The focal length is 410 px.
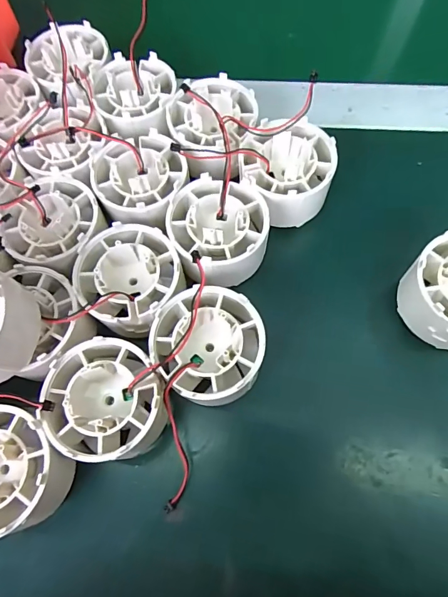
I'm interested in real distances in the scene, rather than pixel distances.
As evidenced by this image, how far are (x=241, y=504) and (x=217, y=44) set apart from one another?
723mm

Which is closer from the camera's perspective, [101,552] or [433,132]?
[101,552]

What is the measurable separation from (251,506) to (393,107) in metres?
0.260

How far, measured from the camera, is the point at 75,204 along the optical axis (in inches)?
8.50

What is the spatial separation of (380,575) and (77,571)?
13.7cm

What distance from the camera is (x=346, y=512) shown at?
19.4 cm

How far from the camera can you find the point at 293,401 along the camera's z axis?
0.683 feet

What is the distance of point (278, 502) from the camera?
0.194 metres

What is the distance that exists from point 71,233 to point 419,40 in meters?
0.717

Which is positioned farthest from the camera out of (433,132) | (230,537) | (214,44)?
(214,44)

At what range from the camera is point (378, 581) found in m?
0.182

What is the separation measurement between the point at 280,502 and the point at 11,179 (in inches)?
8.47

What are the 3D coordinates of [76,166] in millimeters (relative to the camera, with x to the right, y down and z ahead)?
(-81, -73, 224)

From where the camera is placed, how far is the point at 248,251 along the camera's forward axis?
0.641ft

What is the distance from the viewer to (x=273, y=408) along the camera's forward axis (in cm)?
20.5

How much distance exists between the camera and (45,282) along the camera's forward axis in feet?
0.666

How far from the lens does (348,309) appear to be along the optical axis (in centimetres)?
22.7

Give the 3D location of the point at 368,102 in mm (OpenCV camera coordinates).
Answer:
(98, -133, 276)

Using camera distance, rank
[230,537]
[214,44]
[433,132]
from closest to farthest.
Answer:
[230,537] → [433,132] → [214,44]

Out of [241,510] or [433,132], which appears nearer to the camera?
[241,510]

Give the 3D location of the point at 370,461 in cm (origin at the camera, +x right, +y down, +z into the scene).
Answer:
(7.2, 8.0, 20.0)

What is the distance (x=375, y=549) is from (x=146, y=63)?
29.5 centimetres

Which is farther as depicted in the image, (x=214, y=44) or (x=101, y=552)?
(x=214, y=44)
